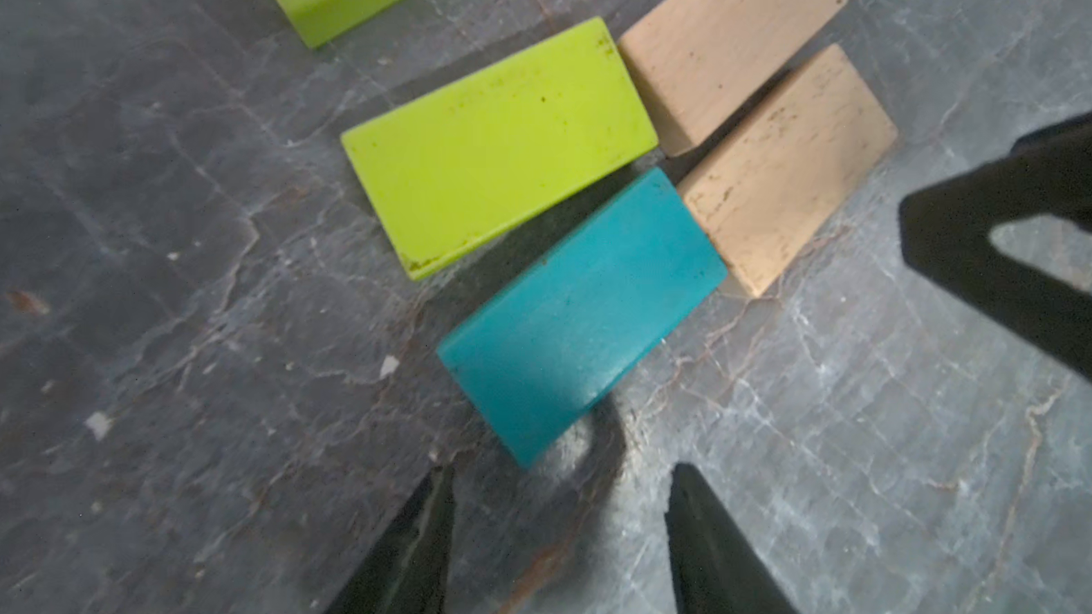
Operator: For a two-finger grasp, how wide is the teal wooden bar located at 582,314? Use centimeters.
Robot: Probably around 3.0cm.
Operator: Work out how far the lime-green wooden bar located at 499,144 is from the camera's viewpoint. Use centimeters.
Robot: 9.5cm.
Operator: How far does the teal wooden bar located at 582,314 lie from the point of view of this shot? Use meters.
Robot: Somewhere near 0.097m.
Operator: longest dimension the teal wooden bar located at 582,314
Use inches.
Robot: Looks like 2.4in.
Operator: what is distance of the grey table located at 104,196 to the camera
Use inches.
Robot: Approximately 3.5in.
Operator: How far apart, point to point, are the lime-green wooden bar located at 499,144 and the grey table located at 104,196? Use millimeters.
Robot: I'd say 77mm.
